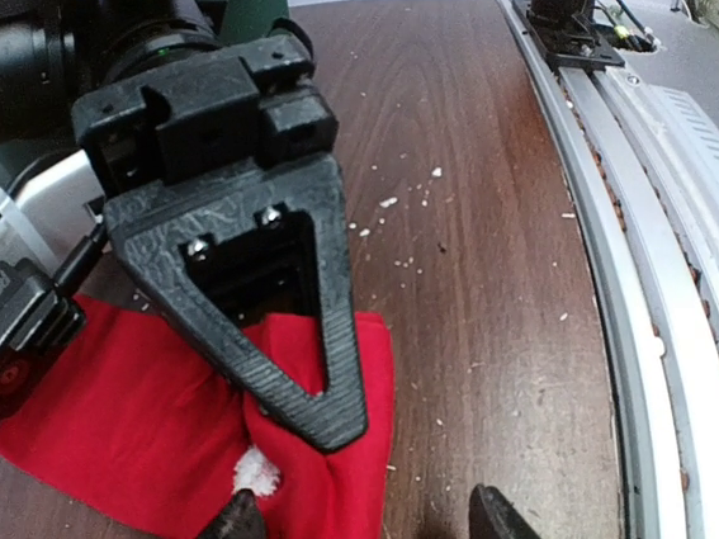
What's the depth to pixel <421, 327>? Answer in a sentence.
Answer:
Pixel <421, 327> appears at a camera distance of 153 millimeters.
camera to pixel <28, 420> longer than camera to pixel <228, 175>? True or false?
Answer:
true
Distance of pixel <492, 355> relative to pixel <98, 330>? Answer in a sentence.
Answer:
Going straight from pixel <98, 330> to pixel <492, 355> covers 161 millimeters.
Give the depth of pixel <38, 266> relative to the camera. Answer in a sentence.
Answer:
The distance between the camera and pixel <38, 266> comes out to 100 millimeters.
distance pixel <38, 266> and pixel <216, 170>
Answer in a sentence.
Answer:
The distance from pixel <38, 266> to pixel <216, 170> is 61 millimeters.
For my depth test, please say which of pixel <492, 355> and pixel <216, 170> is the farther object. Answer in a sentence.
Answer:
Comparing pixel <492, 355> with pixel <216, 170>, the object at greater depth is pixel <492, 355>.
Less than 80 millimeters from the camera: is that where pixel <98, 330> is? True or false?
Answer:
false
